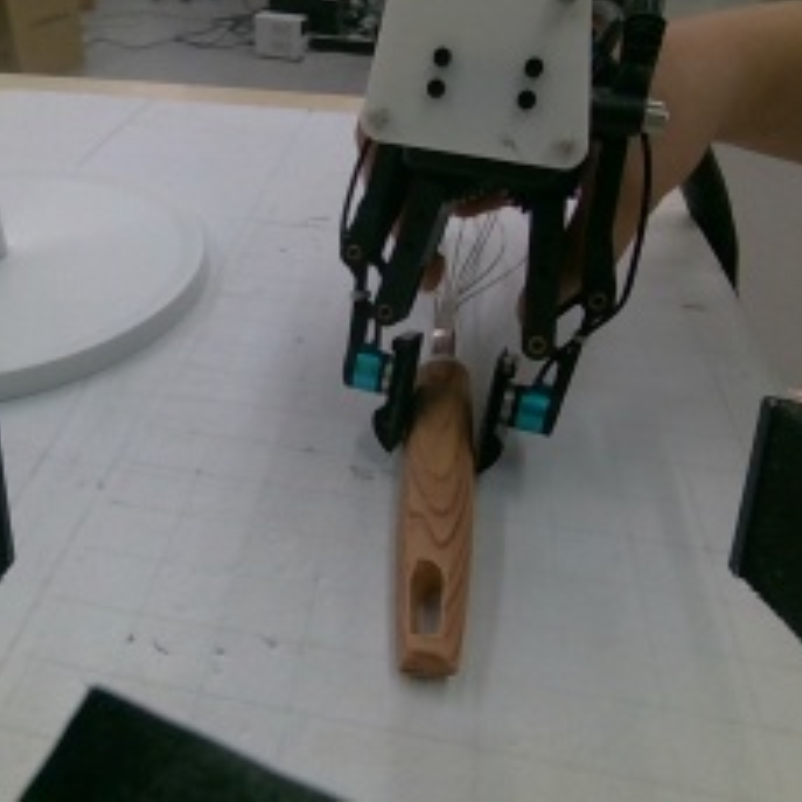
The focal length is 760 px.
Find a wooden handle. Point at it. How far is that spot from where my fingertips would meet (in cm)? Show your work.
Where the fingertips would meet: pixel (359, 432), depth ≈ 11.4 cm
Wooden handle: pixel (436, 502), depth ≈ 22.9 cm
Forward = object depth - fingertip depth = 22.9 - 11.4 = 11.5 cm
Right of the fingertips ≈ 3.3 cm
Down from the fingertips ≈ 2.9 cm
Total distance = √(forward² + right² + down²) = √(11.5² + 3.3² + 2.9²) = 12.3 cm
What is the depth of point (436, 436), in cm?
25.1
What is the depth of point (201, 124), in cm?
55.1
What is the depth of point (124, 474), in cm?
26.3
